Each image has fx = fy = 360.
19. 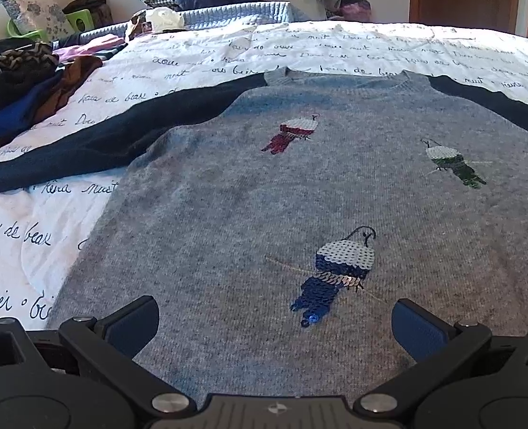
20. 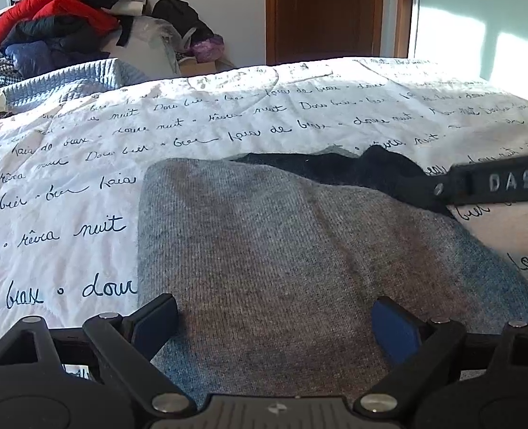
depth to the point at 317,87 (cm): 52.4
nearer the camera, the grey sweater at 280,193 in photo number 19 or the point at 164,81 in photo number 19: grey sweater at 280,193 in photo number 19
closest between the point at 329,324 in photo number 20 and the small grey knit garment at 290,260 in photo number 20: point at 329,324 in photo number 20
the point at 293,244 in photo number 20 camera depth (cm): 18.4
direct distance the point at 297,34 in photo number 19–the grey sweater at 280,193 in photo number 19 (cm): 49.6
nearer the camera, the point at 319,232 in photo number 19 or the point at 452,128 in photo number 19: point at 319,232 in photo number 19
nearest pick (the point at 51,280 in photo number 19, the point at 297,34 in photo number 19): point at 51,280 in photo number 19
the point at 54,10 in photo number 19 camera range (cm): 176.0
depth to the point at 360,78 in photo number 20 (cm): 56.6
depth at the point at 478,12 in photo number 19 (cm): 196.5
